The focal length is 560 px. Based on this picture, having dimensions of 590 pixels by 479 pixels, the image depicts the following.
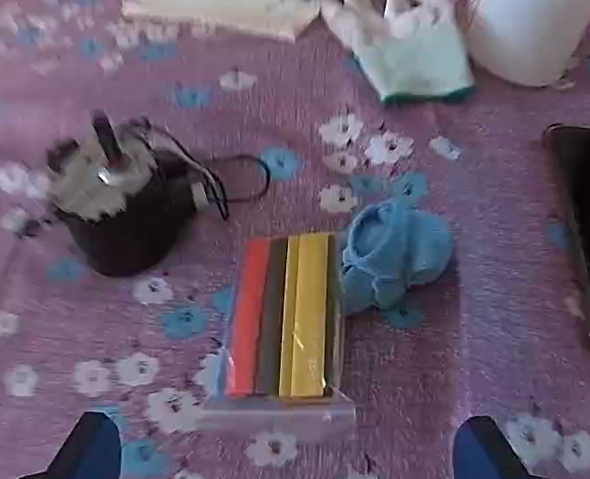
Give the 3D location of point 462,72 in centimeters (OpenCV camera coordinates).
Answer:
(10.8, -10.9, 34.1)

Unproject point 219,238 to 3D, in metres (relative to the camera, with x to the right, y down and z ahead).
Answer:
(-0.042, -0.001, 0.306)

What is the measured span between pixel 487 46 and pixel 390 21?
0.262ft

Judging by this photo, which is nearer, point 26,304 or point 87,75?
point 26,304

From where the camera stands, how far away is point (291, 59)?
0.409 m

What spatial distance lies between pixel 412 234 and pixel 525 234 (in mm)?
80

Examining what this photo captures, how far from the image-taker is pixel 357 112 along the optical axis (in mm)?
353

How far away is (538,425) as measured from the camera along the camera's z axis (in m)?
0.225

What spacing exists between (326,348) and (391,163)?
0.135m

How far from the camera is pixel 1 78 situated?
1.474 ft

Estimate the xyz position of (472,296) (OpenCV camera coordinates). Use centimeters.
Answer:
(8.9, 2.8, 26.9)

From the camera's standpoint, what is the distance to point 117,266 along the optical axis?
29.2 cm

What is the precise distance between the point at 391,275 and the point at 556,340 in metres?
0.090

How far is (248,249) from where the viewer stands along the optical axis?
27.9 centimetres

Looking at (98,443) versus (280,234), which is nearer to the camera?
(98,443)

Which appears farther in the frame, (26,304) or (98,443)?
(26,304)

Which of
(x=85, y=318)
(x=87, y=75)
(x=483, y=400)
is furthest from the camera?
(x=87, y=75)

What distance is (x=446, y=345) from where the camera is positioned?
0.254 meters

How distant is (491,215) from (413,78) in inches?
4.43

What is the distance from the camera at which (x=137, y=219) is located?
275 millimetres

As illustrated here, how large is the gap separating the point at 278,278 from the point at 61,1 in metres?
0.465

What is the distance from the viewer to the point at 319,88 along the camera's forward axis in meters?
0.382

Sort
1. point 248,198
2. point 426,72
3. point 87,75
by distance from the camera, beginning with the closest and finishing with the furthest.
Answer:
point 248,198, point 426,72, point 87,75
